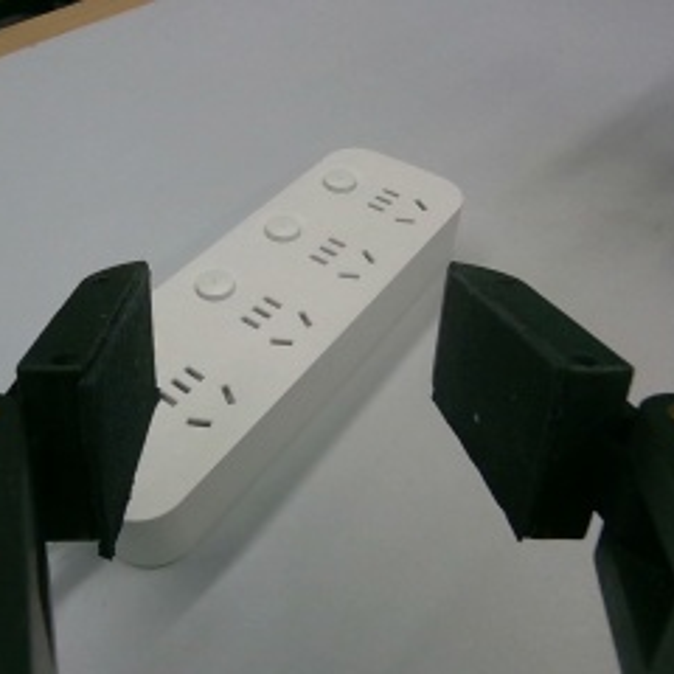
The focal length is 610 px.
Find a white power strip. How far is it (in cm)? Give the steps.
Pixel: (273, 313)
Opposite edges: (180, 272), (322, 404)
Span in pixels = √((322 − 180)² + (404 − 272)²) = 194 px
Real span ≈ 7.4 cm
Depth = focal length × real span / span in pixels = 610 × 7.4 / 194 = 23.3 cm
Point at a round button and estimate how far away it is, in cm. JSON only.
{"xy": [217, 285], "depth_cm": 23.0}
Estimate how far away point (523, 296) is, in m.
0.097
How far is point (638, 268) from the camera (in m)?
0.275
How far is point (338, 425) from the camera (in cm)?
22.4
